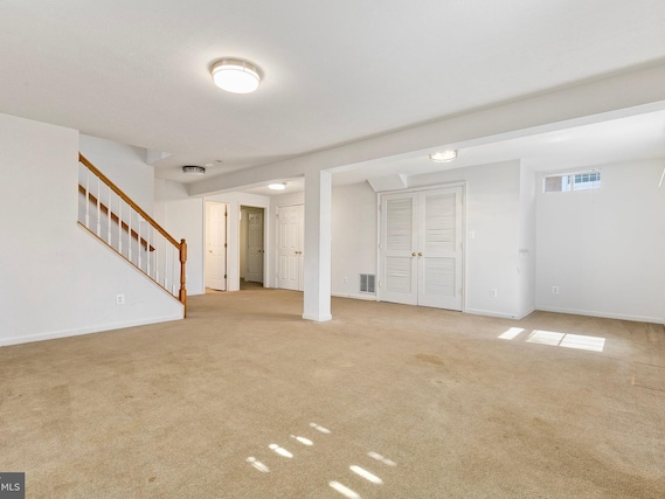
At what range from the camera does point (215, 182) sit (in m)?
6.54

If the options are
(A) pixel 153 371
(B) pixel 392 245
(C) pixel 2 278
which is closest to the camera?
(A) pixel 153 371

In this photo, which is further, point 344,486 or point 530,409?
point 530,409

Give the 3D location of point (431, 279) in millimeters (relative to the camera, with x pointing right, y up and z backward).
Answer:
(1819, -560, -6255)

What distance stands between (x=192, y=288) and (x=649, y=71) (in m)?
7.60

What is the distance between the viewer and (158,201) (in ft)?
22.3

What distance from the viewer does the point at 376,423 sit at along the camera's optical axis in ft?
6.68

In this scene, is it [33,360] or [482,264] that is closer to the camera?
[33,360]

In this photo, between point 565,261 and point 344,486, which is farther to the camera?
point 565,261

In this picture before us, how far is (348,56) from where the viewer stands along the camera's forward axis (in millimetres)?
2410

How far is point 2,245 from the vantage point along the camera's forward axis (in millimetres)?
3396

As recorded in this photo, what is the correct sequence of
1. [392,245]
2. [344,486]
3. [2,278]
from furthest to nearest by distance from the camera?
1. [392,245]
2. [2,278]
3. [344,486]

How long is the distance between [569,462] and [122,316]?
4.72 m

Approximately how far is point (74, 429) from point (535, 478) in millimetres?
2433

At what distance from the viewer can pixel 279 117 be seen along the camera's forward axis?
3.51 m

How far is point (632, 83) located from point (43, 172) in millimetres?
5726

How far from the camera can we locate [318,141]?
14.2 ft

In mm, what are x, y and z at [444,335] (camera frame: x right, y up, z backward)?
(1375, -1067, -4189)

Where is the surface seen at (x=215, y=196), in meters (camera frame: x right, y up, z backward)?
(-2.81, 1.26, -7.85)

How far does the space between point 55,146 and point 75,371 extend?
2.70 meters

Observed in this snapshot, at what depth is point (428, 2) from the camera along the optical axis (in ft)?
6.21

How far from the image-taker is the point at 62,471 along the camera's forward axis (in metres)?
1.49

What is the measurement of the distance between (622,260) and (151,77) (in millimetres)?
6796
